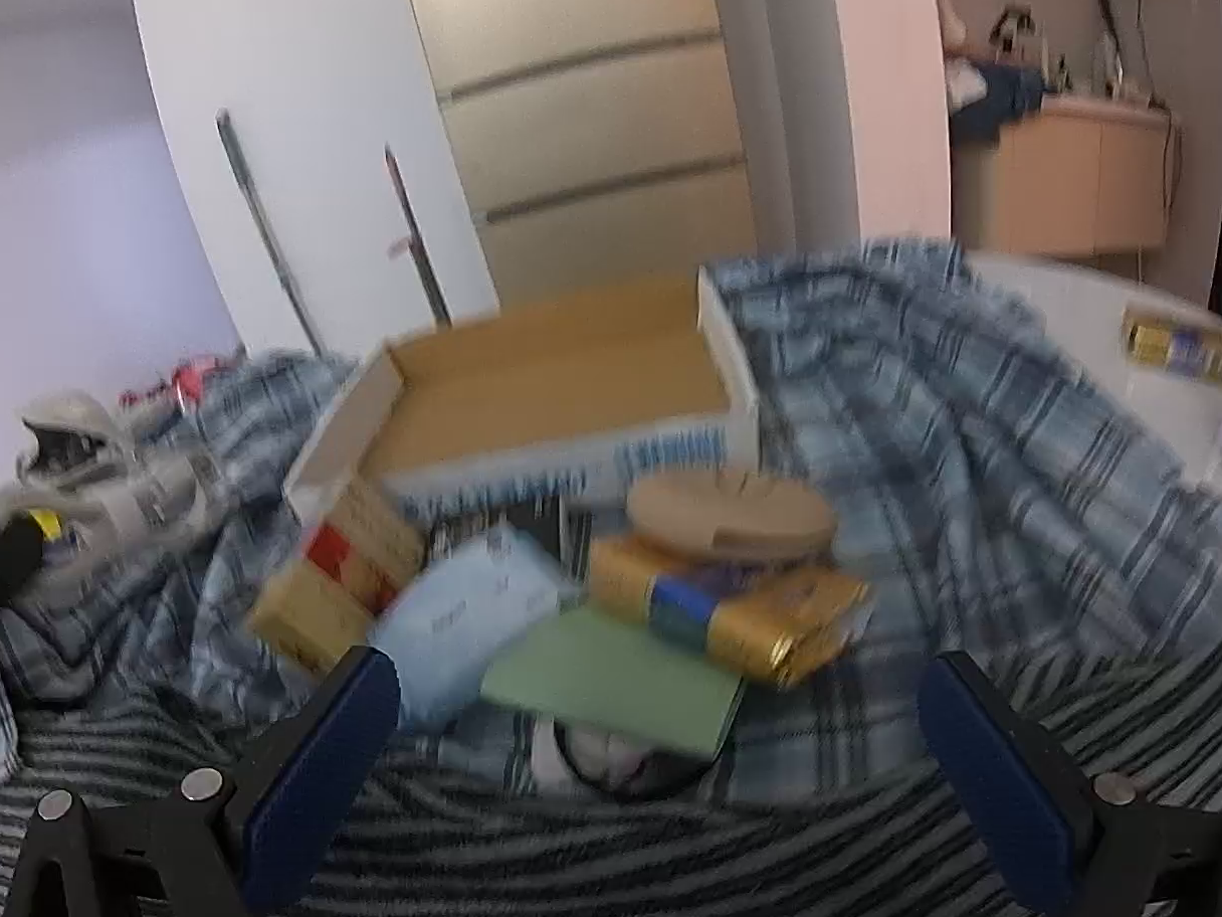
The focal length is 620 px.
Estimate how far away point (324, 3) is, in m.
1.08
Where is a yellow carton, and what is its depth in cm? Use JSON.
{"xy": [345, 573], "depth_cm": 23.2}
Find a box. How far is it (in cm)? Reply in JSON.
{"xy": [546, 397], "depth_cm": 39.1}
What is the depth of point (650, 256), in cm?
113.7
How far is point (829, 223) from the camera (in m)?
1.38
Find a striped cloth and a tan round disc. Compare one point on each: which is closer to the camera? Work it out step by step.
Striped cloth: pixel (656, 900), depth ≈ 12.6 cm
Tan round disc: pixel (732, 513), depth ≈ 22.1 cm
Depths: 12.6 < 22.1
Closer to the camera: striped cloth
